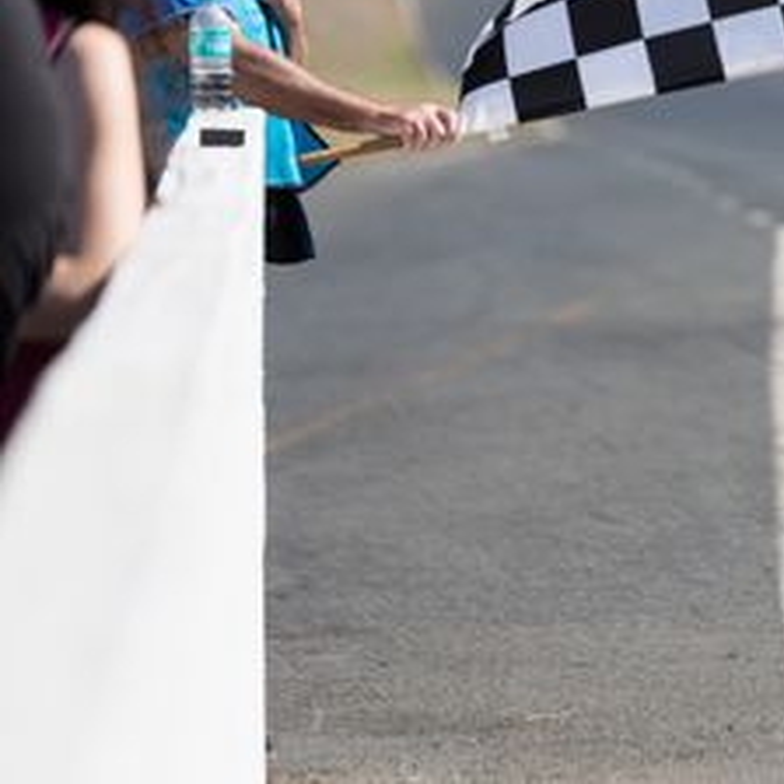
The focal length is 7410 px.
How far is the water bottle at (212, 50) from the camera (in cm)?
1296.1
